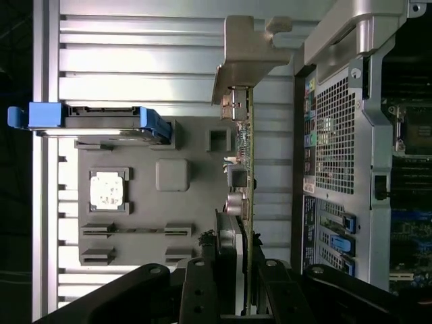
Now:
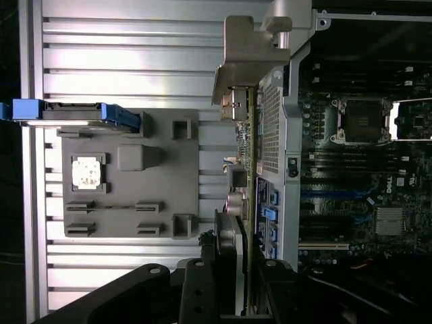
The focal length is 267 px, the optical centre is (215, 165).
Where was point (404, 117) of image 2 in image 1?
out of view
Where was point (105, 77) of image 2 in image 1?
[129, 81]
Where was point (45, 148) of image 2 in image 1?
[59, 161]
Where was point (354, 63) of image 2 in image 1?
[413, 65]
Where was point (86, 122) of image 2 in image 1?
[118, 131]
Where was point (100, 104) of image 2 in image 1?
[137, 109]
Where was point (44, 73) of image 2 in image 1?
[59, 76]
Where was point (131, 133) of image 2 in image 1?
[162, 145]
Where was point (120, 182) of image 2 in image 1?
[145, 201]
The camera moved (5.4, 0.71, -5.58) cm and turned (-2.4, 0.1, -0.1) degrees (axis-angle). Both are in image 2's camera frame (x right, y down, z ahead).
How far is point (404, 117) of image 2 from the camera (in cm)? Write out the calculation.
Same point in image 1: out of view, so can't triangulate
Depth ≈ 41.6 cm
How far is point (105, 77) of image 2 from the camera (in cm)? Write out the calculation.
Same point in image 1: (129, 81)
Lens distortion: small
Without the rotation = (129, 81) rotated by (2.4, -0.1, 0.1) degrees = (127, 68)
Parallax in x = 127 - 105 = 22 px
Pixels from centre = 127 - 215 = -88 px
Depth = (focal length · move right - pixels from centre · move ahead) / parallax = (267 · 5.4 - (-88) · (-5.58)) / 22 = (1441.8 - 491.04) / 22 = 950.76 / 22 = 43.2 cm
